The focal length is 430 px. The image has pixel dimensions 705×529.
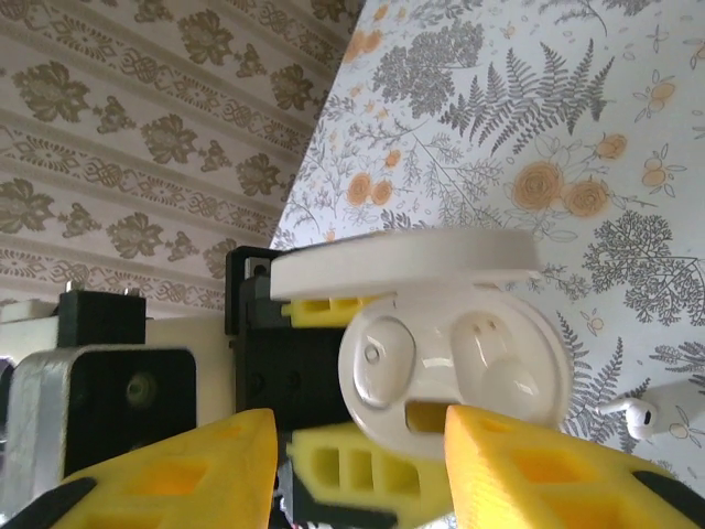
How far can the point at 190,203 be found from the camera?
62.4cm

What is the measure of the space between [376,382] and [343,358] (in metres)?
0.011

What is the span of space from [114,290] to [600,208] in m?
0.600

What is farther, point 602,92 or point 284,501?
point 602,92

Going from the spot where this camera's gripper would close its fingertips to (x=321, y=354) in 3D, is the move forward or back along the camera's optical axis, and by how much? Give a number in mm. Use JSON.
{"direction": "forward", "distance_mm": 68}

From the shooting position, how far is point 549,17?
1.196 ft

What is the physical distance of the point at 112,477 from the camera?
64 millimetres

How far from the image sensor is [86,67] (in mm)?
502

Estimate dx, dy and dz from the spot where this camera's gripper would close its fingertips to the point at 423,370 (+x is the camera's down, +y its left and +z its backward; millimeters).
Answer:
(-10, -15, -9)

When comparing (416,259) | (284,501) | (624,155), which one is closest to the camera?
(416,259)

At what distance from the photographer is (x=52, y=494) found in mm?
60

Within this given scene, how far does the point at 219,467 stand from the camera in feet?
0.219

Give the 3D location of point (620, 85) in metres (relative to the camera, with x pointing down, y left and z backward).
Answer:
(-0.129, -0.192, -0.308)

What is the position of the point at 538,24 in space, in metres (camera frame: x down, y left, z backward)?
(-0.209, -0.159, -0.371)

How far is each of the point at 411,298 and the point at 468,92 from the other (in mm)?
365

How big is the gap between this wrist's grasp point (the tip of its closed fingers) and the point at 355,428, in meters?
0.038

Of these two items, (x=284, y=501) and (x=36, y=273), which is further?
(x=36, y=273)

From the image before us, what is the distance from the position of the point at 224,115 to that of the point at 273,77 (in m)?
0.094

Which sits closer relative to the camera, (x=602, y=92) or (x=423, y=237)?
(x=423, y=237)

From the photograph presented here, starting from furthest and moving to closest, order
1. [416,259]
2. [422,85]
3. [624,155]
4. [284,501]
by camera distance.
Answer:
[422,85]
[624,155]
[284,501]
[416,259]

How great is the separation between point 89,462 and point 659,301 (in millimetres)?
299

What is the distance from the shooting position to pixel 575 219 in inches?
12.26

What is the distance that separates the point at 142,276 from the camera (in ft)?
2.032

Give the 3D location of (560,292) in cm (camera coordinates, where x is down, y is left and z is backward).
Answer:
(2.1, -14.7, -30.9)

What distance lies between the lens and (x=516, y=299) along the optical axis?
9.5 centimetres

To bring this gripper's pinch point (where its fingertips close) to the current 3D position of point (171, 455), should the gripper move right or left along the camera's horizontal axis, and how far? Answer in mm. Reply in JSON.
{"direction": "left", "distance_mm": 32}
